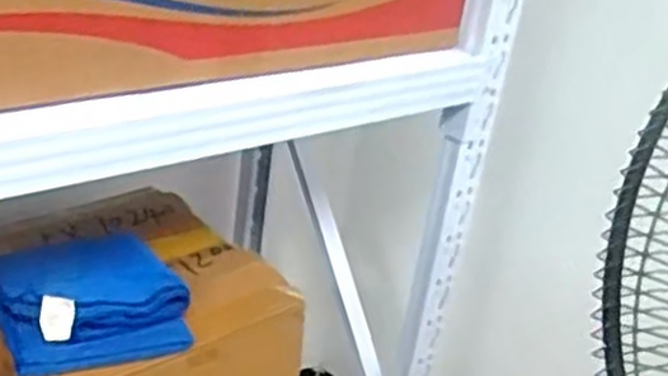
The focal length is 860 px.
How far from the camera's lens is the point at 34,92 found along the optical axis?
2.261 ft

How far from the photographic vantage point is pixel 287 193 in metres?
1.371

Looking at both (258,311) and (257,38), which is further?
(258,311)

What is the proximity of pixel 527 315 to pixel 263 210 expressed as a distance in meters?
0.542

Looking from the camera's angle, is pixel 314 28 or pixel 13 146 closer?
pixel 13 146

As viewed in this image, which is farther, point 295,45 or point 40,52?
point 295,45

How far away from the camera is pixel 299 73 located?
0.821m

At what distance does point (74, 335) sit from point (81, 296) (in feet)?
0.171

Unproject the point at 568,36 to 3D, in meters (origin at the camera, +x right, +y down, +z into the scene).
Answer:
(0.374, -0.244, 1.458)

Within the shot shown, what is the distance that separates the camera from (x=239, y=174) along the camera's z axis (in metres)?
1.310

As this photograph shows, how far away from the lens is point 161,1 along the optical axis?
0.689 metres

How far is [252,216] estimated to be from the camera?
137.0 cm

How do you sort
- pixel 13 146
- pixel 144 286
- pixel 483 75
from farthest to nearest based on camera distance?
1. pixel 483 75
2. pixel 144 286
3. pixel 13 146

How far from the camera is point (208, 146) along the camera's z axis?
0.738 m

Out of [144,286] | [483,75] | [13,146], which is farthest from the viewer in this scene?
[483,75]

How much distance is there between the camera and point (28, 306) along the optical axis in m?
0.777

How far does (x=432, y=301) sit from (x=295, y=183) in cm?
36.3

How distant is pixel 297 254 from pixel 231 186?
0.196m

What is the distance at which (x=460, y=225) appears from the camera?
104.7 centimetres

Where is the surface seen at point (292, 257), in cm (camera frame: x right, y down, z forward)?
(-7.0, 11.6, 144.8)

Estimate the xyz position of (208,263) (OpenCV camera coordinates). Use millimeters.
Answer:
(-142, 86, 970)

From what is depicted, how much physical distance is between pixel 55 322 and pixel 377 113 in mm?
367

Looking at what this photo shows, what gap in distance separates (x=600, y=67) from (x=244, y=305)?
0.850m
